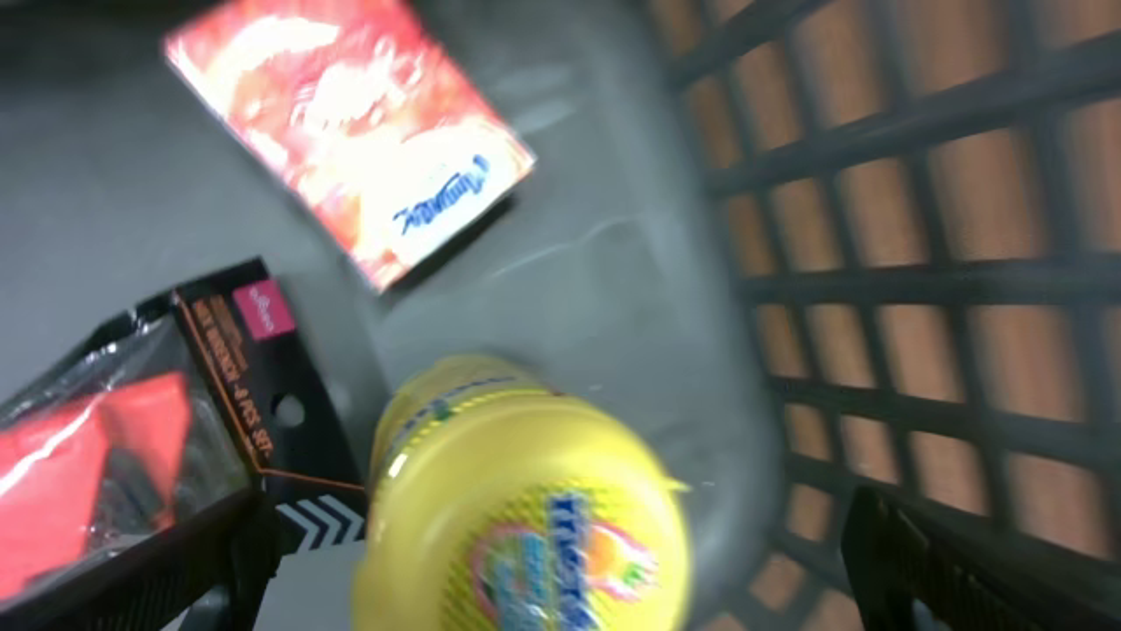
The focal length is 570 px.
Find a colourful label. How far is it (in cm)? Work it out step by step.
Position in the image: (554, 567)
Endpoints: (463, 555), (654, 555)
Apparent span = 654 − 463 = 191 px
Physical span ≈ 3.1 cm
Distance = focal length × physical span ÷ apparent span = 570 × 3.1 ÷ 191 = 9.3 cm
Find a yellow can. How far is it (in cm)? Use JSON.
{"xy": [528, 537], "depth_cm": 8.6}
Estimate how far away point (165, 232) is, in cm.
15.1
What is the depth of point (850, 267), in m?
0.143
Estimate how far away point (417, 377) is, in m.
0.167
